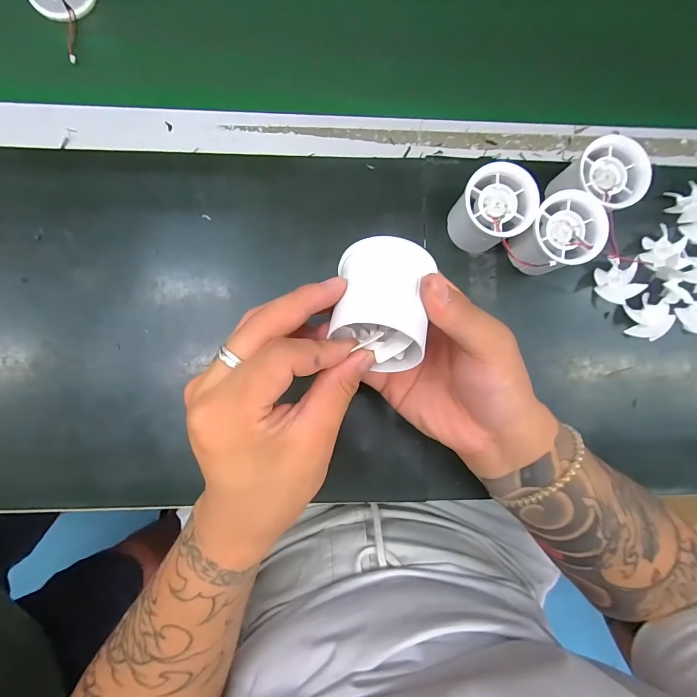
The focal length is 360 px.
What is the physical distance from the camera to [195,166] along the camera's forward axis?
0.312m

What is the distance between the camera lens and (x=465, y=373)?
0.207m

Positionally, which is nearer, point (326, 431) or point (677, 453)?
point (326, 431)

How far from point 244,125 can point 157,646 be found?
0.384 meters

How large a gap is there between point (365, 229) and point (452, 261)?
0.082m

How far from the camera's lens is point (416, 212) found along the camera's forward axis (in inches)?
12.66

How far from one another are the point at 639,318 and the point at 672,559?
0.191m

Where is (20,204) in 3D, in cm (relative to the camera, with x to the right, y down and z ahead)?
(-27.5, -12.0, 30.2)

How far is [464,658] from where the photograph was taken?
9.80 inches

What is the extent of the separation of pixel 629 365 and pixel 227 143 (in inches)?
16.06

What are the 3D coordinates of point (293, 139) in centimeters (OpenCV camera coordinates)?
(-4.8, -18.4, 31.8)

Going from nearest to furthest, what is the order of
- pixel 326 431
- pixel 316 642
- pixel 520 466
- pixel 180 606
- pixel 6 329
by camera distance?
pixel 326 431 < pixel 180 606 < pixel 520 466 < pixel 316 642 < pixel 6 329

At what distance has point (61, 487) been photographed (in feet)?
0.945

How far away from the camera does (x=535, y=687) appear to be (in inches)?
8.58

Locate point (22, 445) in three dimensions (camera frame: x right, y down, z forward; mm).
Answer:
(-266, 79, 295)

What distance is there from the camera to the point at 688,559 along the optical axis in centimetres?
25.7

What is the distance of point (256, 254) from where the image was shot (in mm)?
315

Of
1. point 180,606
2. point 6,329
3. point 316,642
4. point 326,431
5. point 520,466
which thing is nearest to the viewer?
point 326,431

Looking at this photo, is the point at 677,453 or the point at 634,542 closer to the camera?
the point at 634,542

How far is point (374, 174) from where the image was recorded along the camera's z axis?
0.319 meters

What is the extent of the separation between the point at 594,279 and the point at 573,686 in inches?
11.67

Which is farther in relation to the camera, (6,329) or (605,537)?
(6,329)

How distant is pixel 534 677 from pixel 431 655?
66 millimetres
